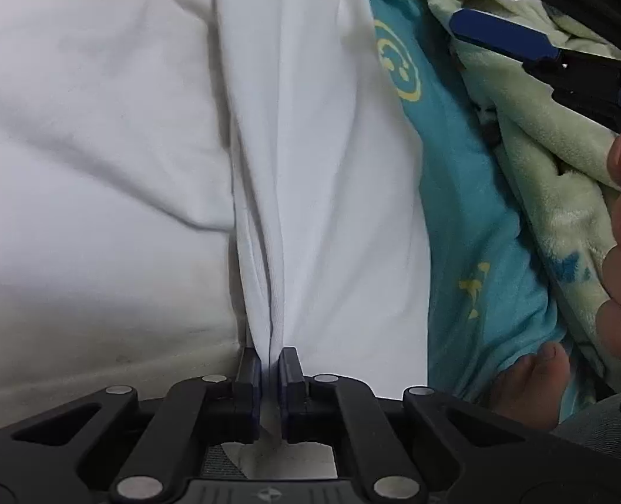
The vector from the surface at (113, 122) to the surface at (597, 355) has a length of 48.3 centimetres.
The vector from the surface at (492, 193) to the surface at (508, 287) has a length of 8.8 centimetres.
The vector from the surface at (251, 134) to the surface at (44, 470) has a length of 14.0 centimetres.
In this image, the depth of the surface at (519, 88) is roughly 33.3 centimetres.
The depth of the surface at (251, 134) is 16.7 centimetres.
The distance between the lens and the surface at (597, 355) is 39.1 centimetres.
